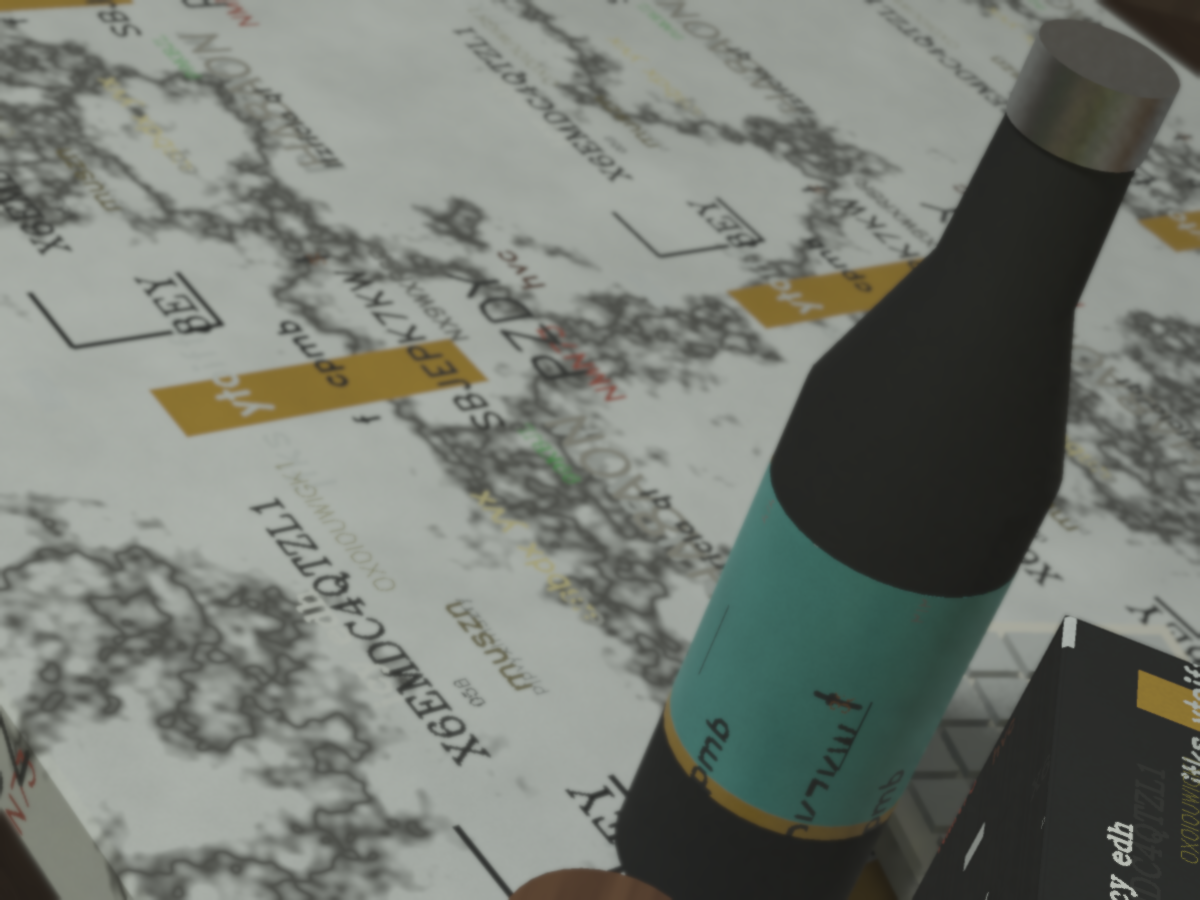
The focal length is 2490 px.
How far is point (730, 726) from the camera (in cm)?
56.4
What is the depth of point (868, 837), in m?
0.584
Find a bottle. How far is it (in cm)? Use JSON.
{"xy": [895, 508], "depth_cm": 52.0}
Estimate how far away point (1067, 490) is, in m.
0.807
